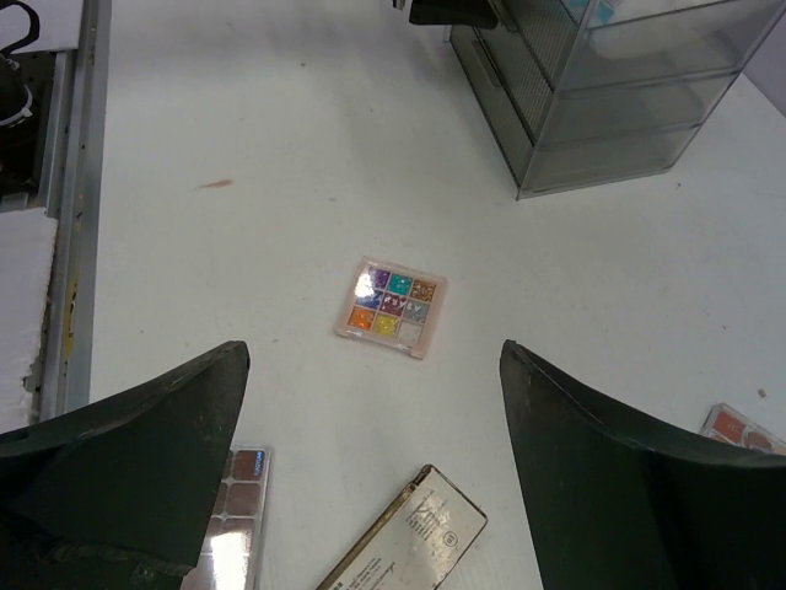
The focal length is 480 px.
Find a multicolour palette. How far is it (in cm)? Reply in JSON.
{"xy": [394, 301], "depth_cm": 38.2}
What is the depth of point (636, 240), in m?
0.42
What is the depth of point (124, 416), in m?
0.09
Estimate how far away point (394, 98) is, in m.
0.51
